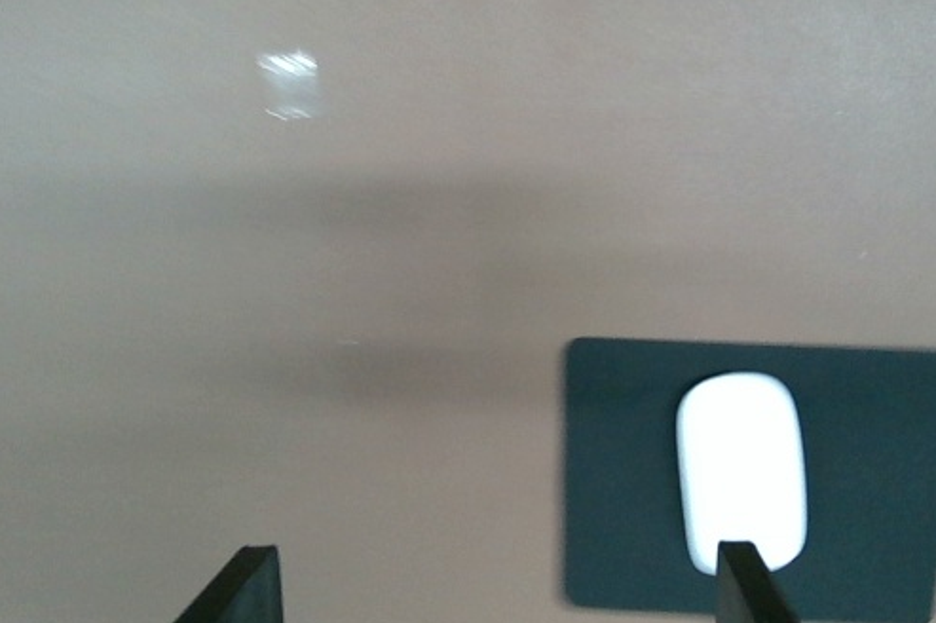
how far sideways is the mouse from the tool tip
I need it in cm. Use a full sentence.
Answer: The side-to-side move that centers the gripper on the mouse is 10.9 centimeters right.
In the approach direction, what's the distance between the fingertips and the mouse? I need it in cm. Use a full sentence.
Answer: For the fingertips to be even with the mouse, the arm must advance 21.6 centimeters.
